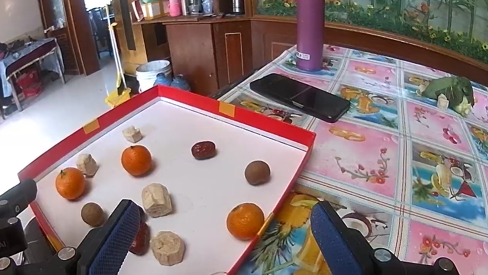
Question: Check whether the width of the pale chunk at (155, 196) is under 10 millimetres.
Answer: nope

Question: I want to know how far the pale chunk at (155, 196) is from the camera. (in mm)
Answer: 210 millimetres

